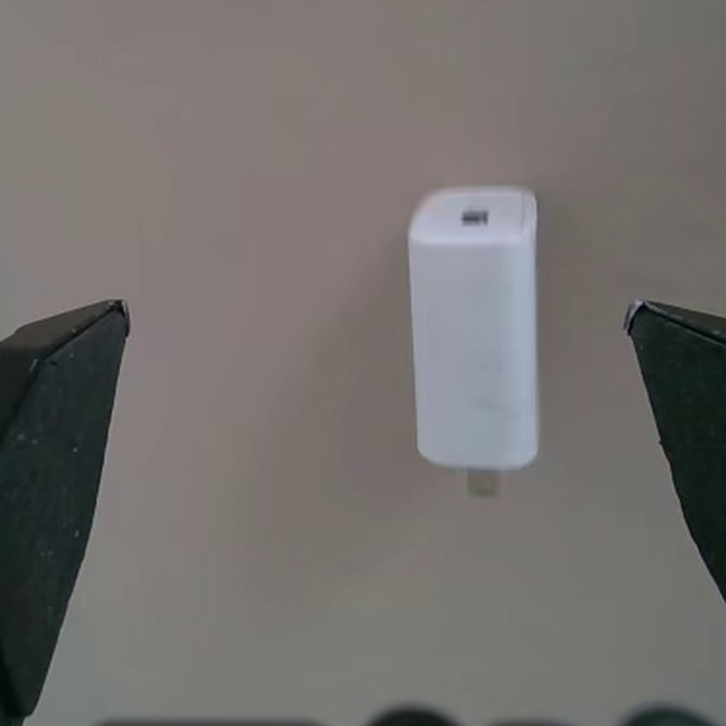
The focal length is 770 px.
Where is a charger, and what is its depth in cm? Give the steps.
Location: (474, 331)
Edges: (412, 340), (535, 340)
Size in the image = 535 - 412 = 123 px
Physical size ≈ 2.2 cm
Distance = focal length × physical size / size in the image = 770 × 2.2 / 123 = 13.8 cm
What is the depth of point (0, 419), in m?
0.067
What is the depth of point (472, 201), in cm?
15.4
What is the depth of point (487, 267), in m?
0.133
